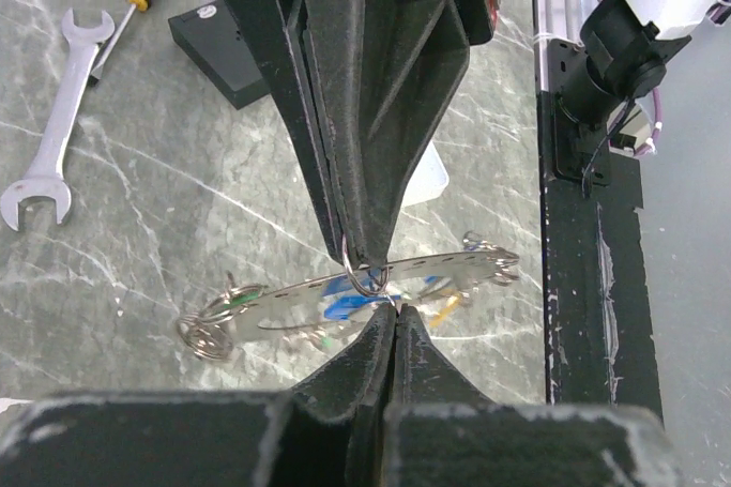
> To move the screwdriver near (x=91, y=80) to the centre of the picture, should it be slid right or left?
a: right
b: left
a
> Would tapping the screwdriver near (x=91, y=80) from the left move it closer to the middle of the image?
a: yes
b: no
a
> With col = 1 - int(2 * x / width), which index would the silver wrench near (x=41, y=184) get, column 1 or column 0?
a: column 0
b: column 1
b
> With y pointing up, when moving the mouse from the screwdriver near (x=91, y=80) to the silver wrench near (x=41, y=184), is the vertical offset negative or positive?
a: positive
b: negative
b
